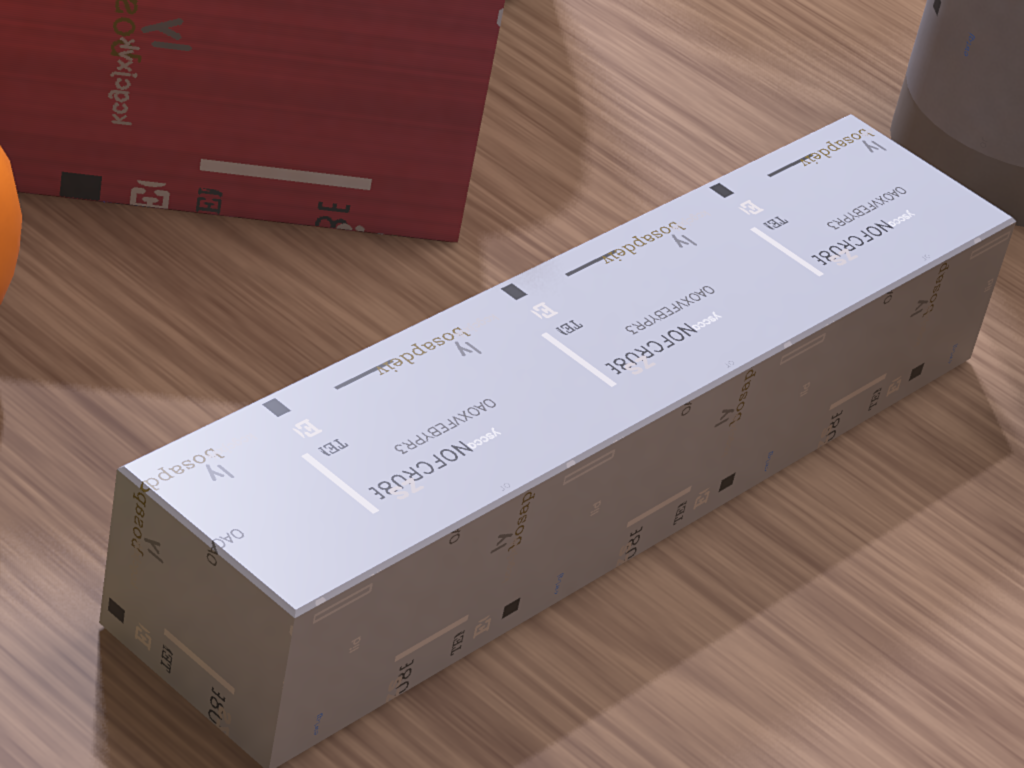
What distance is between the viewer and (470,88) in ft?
1.970

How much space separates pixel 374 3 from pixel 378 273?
0.187 ft

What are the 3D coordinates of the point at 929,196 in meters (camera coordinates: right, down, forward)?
(0.082, -0.037, 0.601)

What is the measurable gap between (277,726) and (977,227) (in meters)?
0.186

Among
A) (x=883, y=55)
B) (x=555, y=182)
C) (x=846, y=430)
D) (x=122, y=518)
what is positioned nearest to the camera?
(x=122, y=518)

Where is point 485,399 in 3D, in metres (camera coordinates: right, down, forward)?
(-0.005, 0.003, 0.528)

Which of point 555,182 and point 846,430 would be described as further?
point 555,182

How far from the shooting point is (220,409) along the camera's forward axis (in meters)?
0.571

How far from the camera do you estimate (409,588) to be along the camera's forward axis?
500mm

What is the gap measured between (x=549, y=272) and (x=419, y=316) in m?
0.051

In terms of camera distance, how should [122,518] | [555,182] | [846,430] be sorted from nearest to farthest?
[122,518] → [846,430] → [555,182]

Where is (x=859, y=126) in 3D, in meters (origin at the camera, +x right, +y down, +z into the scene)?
(0.070, -0.052, 0.617)

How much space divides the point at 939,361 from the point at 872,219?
0.123ft

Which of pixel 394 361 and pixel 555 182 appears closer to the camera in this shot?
pixel 394 361

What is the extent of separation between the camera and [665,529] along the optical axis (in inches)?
22.06

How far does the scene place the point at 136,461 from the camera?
500 mm

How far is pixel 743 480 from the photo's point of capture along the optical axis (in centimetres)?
57.4

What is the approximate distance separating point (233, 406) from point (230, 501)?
7.8 centimetres

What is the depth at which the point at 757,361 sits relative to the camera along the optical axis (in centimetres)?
55.0

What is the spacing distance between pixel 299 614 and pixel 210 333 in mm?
121

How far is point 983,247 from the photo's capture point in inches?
23.48

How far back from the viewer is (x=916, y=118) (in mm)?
669
